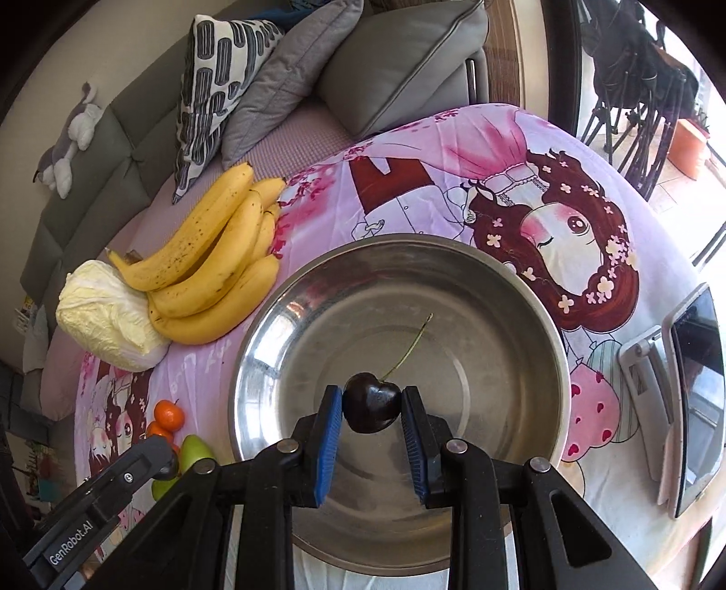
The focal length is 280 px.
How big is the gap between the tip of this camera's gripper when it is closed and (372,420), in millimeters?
14

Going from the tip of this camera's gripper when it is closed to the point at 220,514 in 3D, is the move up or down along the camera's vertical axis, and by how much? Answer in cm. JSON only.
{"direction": "down", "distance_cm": 1.7}

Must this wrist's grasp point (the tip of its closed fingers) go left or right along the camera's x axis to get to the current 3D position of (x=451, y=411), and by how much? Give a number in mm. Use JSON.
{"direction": "right", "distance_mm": 54}

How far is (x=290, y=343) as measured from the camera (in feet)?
0.73

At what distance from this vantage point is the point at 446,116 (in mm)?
304

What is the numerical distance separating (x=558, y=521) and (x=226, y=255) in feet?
0.92

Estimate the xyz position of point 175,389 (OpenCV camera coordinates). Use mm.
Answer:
(-221, 80, 257)

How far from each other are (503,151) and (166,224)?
612 mm

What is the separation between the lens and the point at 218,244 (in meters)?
0.23

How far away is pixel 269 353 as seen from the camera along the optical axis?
0.21 meters

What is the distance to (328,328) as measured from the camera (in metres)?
0.22

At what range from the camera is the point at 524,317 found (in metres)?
0.15

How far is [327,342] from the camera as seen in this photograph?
220 millimetres

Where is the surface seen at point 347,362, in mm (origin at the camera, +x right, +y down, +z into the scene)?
(-15, 32, 208)

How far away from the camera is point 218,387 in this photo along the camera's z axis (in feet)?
0.78

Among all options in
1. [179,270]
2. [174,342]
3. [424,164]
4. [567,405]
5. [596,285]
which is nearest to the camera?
[567,405]

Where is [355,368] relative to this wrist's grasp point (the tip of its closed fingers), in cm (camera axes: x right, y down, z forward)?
(-1.0, 0.0, 7.5)

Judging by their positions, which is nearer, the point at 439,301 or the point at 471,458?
the point at 471,458

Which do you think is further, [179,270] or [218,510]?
[179,270]

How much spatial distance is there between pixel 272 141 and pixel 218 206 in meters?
0.30

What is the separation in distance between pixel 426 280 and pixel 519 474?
15.9 cm

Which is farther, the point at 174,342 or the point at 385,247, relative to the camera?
the point at 174,342

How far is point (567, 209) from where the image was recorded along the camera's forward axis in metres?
0.19

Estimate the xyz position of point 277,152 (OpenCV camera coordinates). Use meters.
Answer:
(-0.153, -0.282, 0.391)

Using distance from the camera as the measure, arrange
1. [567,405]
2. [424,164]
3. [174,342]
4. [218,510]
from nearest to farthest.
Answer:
[218,510]
[567,405]
[424,164]
[174,342]

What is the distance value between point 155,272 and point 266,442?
0.619ft

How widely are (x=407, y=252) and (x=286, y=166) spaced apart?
303mm
